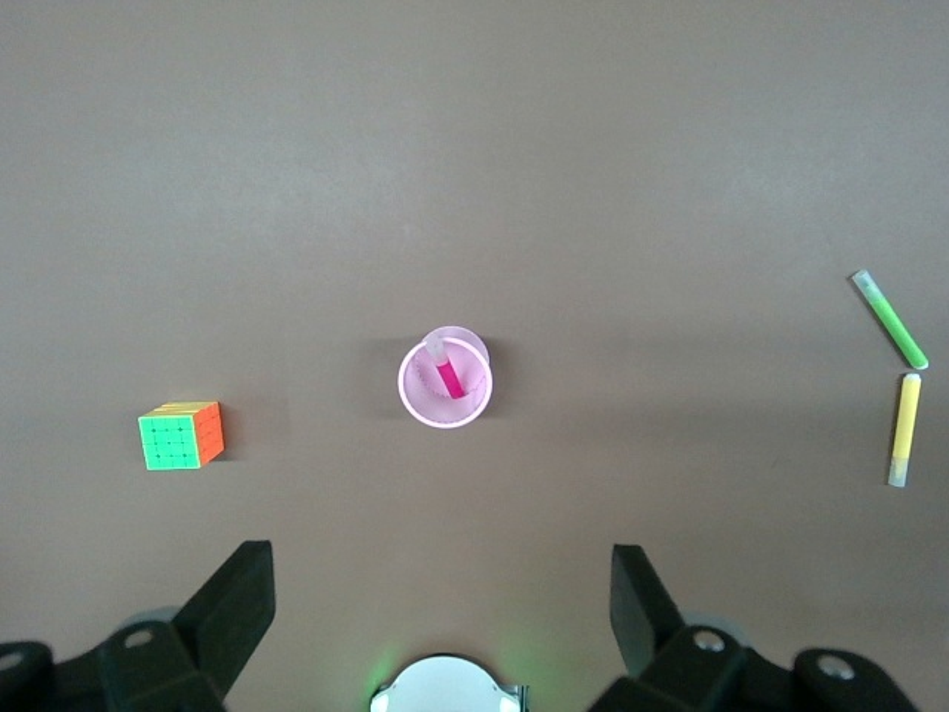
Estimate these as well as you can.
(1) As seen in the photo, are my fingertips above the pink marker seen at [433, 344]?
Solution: nope
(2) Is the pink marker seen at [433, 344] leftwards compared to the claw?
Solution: yep
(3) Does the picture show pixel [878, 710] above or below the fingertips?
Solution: below
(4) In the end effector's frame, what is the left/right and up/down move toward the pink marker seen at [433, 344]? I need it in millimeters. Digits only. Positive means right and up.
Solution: -33, 45
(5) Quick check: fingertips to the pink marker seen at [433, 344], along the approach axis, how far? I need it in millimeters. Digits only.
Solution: 387
